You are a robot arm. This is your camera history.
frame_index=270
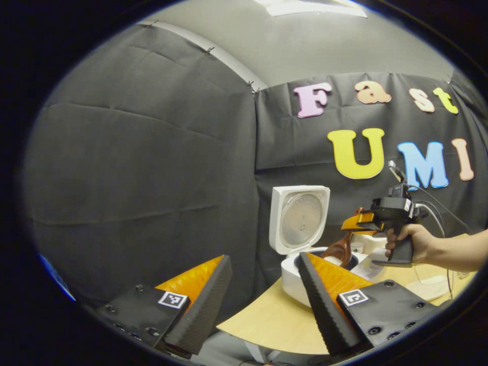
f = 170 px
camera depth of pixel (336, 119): 881 millimetres.
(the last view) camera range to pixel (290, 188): 494 millimetres.
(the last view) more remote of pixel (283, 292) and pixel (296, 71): Pixel (296, 71).
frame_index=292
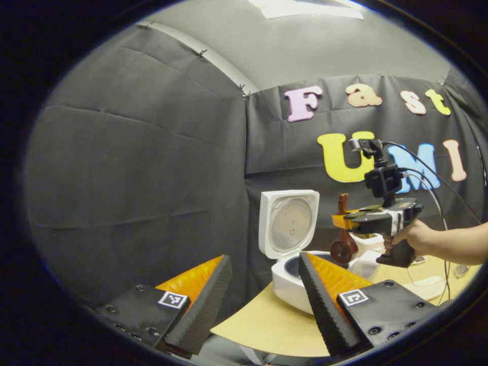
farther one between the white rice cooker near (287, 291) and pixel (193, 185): Pixel (193, 185).
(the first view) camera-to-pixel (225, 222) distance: 909 millimetres.
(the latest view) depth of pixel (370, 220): 202 millimetres.
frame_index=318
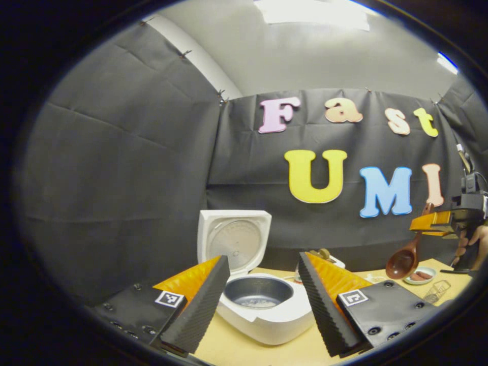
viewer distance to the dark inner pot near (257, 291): 503 millimetres.
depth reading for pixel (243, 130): 1169 millimetres.
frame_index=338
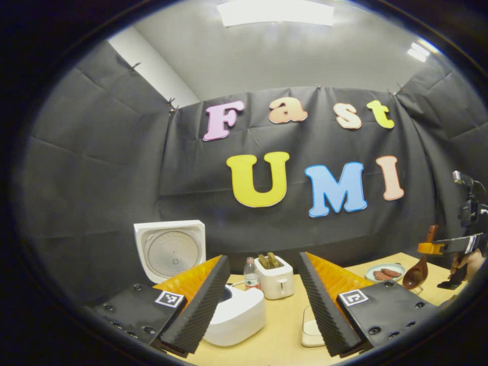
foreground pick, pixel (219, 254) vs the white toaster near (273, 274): The white toaster near (273, 274).
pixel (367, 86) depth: 1598 millimetres.
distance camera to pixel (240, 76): 2116 millimetres.
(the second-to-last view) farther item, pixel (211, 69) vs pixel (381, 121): Pixel (211, 69).
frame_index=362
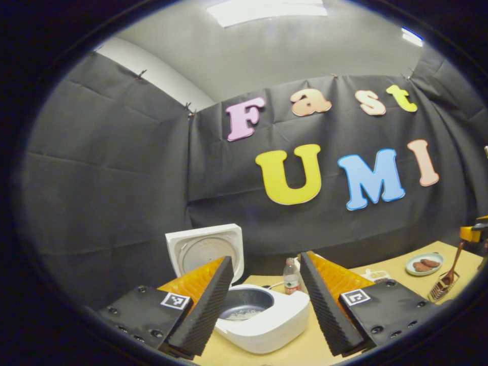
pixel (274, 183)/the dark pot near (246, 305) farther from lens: Pixel (274, 183).
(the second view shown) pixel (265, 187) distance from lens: 1100 millimetres.
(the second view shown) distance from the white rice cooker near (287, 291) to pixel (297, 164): 836 millimetres.
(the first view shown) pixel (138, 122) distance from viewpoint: 521 millimetres.
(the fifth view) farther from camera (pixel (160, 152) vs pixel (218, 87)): Pixel (218, 87).
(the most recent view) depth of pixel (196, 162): 1175 millimetres.
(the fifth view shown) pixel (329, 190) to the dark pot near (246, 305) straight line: 752 millimetres.
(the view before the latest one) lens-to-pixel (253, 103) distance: 1098 millimetres.
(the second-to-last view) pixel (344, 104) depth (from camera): 897 millimetres.
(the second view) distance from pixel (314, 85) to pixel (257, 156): 833 millimetres.
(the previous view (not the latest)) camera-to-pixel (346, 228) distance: 765 millimetres.
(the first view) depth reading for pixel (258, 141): 1221 millimetres.
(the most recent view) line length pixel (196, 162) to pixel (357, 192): 1092 millimetres.
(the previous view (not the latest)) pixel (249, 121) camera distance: 1061 millimetres.
